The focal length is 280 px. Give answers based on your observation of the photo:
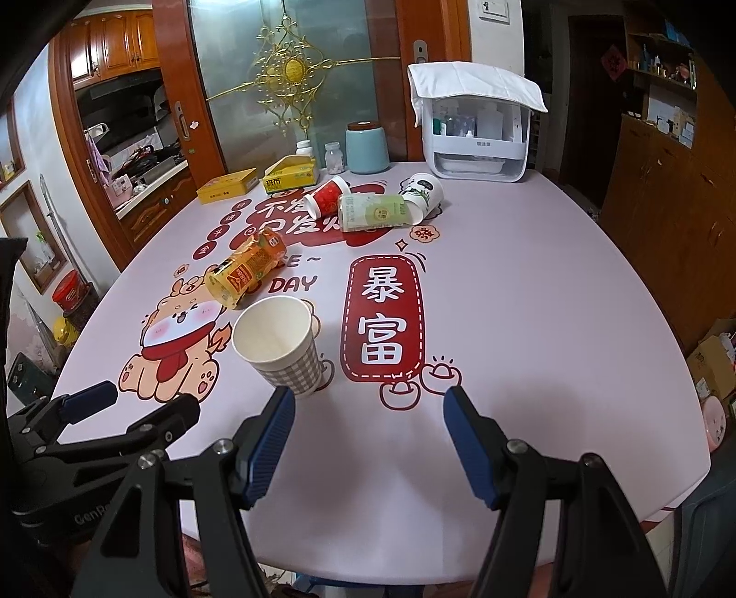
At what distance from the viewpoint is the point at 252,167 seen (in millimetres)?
773

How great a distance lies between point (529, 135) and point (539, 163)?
2.594 metres

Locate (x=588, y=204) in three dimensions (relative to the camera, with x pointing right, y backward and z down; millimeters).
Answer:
(2110, -1927, -1088)

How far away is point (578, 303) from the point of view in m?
0.316

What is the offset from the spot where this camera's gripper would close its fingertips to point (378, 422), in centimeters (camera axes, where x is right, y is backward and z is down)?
(0.8, -11.8, 6.1)

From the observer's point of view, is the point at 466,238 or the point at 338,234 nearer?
the point at 466,238

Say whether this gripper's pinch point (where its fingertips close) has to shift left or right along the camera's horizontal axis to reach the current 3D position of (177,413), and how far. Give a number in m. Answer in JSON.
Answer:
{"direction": "left", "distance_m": 0.101}

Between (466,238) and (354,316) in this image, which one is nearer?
(354,316)

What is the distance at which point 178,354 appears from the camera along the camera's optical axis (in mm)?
322

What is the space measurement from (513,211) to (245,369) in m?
0.551

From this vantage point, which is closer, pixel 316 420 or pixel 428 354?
pixel 316 420

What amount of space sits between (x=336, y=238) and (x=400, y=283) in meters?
0.159

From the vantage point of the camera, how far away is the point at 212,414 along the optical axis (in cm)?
26.1

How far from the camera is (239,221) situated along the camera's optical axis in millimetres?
567

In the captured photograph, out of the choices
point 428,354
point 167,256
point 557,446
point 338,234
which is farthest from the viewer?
point 167,256

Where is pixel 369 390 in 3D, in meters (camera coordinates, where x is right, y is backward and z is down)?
(0.000, -0.271, 0.073)

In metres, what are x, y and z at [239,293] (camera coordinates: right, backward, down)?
(-0.174, -0.350, -0.031)

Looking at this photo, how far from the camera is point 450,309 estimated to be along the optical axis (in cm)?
33.2

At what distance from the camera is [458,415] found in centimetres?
9.8

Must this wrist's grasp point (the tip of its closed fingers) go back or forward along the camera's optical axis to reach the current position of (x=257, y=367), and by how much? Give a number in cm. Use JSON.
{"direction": "forward", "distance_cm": 8.3}

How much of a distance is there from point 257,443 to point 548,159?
336.4 cm

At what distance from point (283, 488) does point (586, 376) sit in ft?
1.104

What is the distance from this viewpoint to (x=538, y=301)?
0.325m

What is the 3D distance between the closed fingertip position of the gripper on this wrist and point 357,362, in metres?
0.166

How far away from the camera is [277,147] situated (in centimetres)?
73.8

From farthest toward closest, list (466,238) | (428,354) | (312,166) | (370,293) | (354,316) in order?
(312,166)
(466,238)
(370,293)
(354,316)
(428,354)
